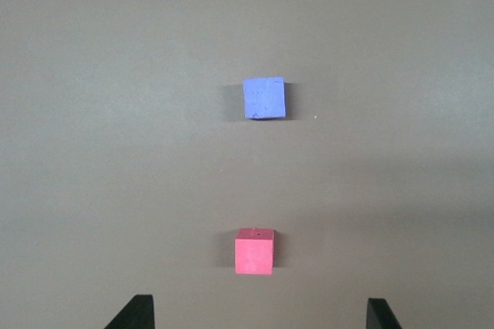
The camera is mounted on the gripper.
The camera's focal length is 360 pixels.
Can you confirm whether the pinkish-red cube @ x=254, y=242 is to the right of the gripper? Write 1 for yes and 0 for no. 0
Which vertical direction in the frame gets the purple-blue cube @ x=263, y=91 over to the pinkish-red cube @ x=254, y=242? down
